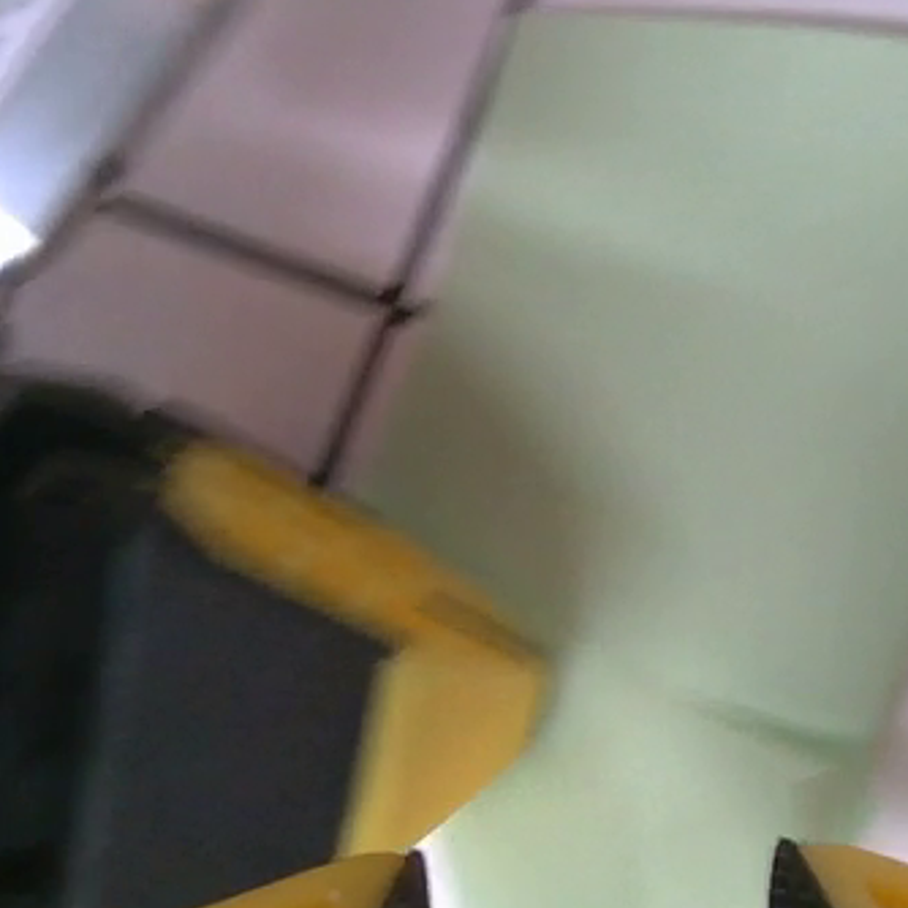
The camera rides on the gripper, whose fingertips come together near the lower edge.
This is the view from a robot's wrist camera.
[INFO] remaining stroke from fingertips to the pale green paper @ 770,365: 90 mm.
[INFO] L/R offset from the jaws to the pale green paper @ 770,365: Right: 27 mm.
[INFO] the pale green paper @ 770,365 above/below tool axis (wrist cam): Up: 18 mm.
